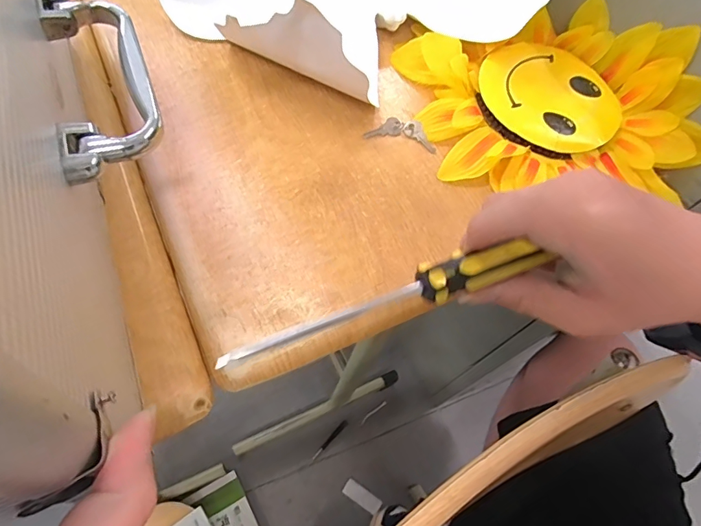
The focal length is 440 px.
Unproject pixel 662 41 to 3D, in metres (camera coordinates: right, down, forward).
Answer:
(0.248, -0.176, 0.350)

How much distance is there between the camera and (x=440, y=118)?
0.362 meters

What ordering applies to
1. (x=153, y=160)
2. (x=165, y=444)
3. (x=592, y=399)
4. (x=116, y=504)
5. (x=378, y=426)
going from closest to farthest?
(x=116, y=504)
(x=592, y=399)
(x=153, y=160)
(x=165, y=444)
(x=378, y=426)

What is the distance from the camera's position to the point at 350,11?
1.344ft

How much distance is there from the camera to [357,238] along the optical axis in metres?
0.315

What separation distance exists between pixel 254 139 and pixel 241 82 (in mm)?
62

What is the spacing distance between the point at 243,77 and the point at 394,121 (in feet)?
0.441

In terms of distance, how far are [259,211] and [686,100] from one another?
0.349 meters

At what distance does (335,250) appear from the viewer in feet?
1.013

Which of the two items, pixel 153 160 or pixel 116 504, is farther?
pixel 153 160

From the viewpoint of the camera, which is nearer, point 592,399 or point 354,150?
point 592,399

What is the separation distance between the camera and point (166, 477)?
792mm

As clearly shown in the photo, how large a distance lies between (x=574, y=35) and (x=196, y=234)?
0.366 meters

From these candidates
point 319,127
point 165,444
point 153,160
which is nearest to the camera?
point 153,160

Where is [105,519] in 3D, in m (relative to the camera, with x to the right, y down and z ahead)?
(-0.070, 0.073, 0.126)

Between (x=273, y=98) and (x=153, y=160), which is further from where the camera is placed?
(x=273, y=98)

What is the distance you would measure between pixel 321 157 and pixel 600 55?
26.8cm

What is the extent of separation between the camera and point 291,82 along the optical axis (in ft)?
1.239

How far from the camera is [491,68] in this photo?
379mm

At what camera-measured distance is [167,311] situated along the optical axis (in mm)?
275

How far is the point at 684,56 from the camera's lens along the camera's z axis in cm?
34.1

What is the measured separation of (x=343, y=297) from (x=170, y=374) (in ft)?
0.373

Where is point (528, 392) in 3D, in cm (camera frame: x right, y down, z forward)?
(24.1, 17.5, 59.9)
